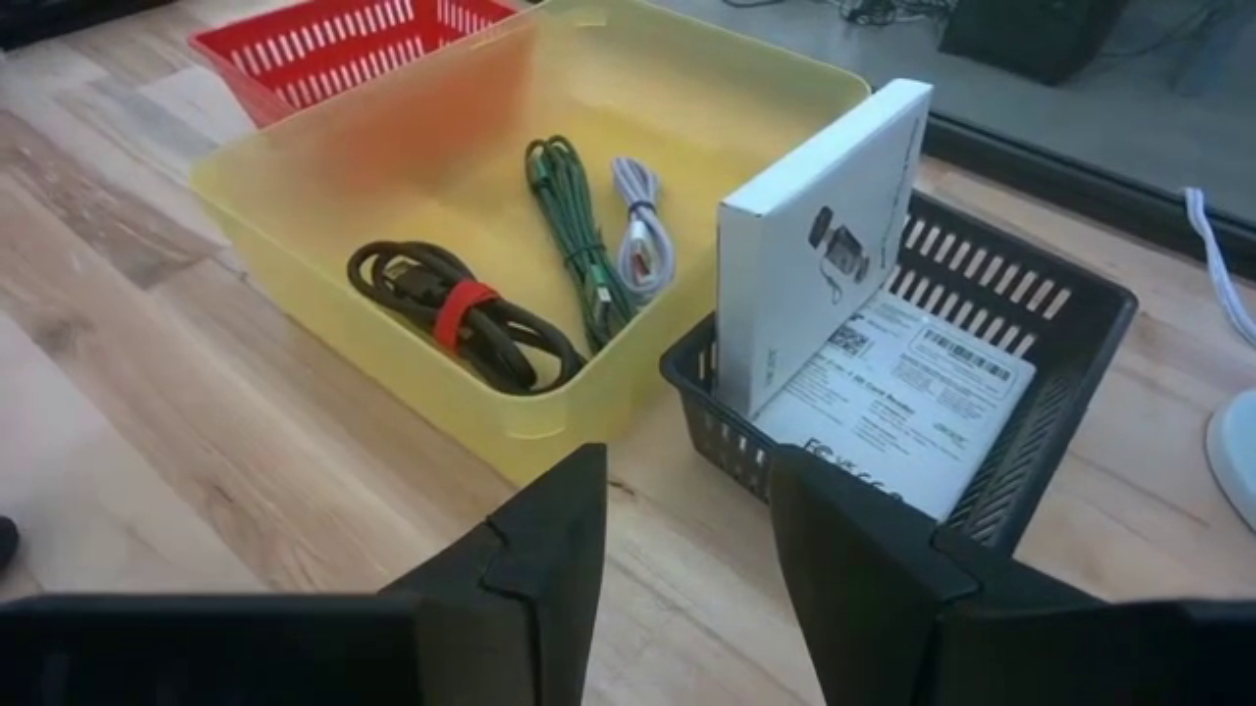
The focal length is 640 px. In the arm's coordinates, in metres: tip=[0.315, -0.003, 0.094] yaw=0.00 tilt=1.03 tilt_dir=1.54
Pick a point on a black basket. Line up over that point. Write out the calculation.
Black basket: pixel (1070, 336)
Spot straight below the gripper: (644, 647)
Gap right in the picture ≈ 0.169 m
Gap up in the picture ≈ 0.110 m
Picture right, in the arm's axes = (cos(yaw), sin(yaw)) = (cos(0.00), sin(0.00)) = (1.000, 0.000)
Picture up, in the arm's axes = (-sin(yaw), cos(yaw)) = (0.000, 1.000)
Move = gap right · picture right + gap up · picture up = 0.169 · (1.000, 0.000) + 0.110 · (0.000, 1.000) = (0.169, 0.110) m
New position = tip + move = (0.315, -0.003) + (0.169, 0.110) = (0.484, 0.107) m
Length of the move = √(0.169² + 0.110²) = 0.202 m
Lined up before moving (within 0.02 m)? 0.202 ≥ 0.02, so no
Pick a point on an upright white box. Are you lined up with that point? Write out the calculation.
Upright white box: pixel (825, 234)
Spot straight below the gripper: (644, 647)
Gap right in the picture ≈ 0.056 m
Gap up in the picture ≈ 0.111 m
Picture right, in the arm's axes = (cos(yaw), sin(yaw)) = (cos(0.00), sin(0.00)) = (1.000, 0.000)
Picture up, in the arm's axes = (-sin(yaw), cos(yaw)) = (0.000, 1.000)
Move = gap right · picture right + gap up · picture up = 0.056 · (1.000, 0.000) + 0.111 · (0.000, 1.000) = (0.056, 0.111) m
New position = tip + move = (0.315, -0.003) + (0.056, 0.111) = (0.371, 0.108) m
Length of the move = √(0.056² + 0.111²) = 0.124 m
Lined up (within 0.02 m)? 0.124 ≥ 0.02, so no
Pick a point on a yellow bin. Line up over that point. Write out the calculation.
Yellow bin: pixel (314, 216)
Spot straight below the gripper: (644, 647)
Gap right in the picture ≈ -0.154 m
Gap up in the picture ≈ 0.181 m
Picture right, in the arm's axes = (cos(yaw), sin(yaw)) = (cos(0.00), sin(0.00)) = (1.000, 0.000)
Picture up, in the arm's axes = (-sin(yaw), cos(yaw)) = (0.000, 1.000)
Move = gap right · picture right + gap up · picture up = -0.154 · (1.000, 0.000) + 0.181 · (0.000, 1.000) = (-0.154, 0.181) m
New position = tip + move = (0.315, -0.003) + (-0.154, 0.181) = (0.161, 0.178) m
Length of the move = √((-0.154)² + 0.181²) = 0.238 m
Lined up before moving (within 0.02 m)? 0.238 ≥ 0.02, so no
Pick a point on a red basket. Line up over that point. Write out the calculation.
Red basket: pixel (346, 40)
Spot straight below the gripper: (644, 647)
Gap right in the picture ≈ -0.182 m
Gap up in the picture ≈ 0.339 m
Picture right, in the arm's axes = (cos(yaw), sin(yaw)) = (cos(0.00), sin(0.00)) = (1.000, 0.000)
Picture up, in the arm's axes = (-sin(yaw), cos(yaw)) = (0.000, 1.000)
Move = gap right · picture right + gap up · picture up = -0.182 · (1.000, 0.000) + 0.339 · (0.000, 1.000) = (-0.182, 0.339) m
New position = tip + move = (0.315, -0.003) + (-0.182, 0.339) = (0.133, 0.336) m
Length of the move = √((-0.182)² + 0.339²) = 0.385 m
Lined up before moving (within 0.02 m)? 0.385 ≥ 0.02, so no
